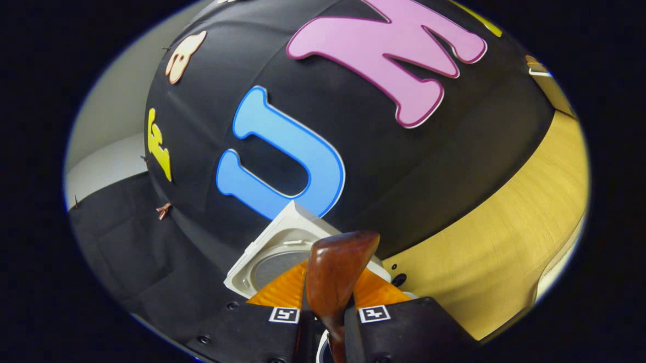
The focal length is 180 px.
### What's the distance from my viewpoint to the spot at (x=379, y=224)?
41.6 centimeters.

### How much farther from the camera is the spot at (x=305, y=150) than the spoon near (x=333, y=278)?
26.2 centimeters.

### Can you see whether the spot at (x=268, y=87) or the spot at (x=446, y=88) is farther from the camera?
The spot at (x=268, y=87).

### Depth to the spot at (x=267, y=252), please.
19.4 centimeters.

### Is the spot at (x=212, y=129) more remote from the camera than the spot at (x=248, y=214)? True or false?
False.

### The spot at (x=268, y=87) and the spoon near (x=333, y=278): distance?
36.0 centimeters.

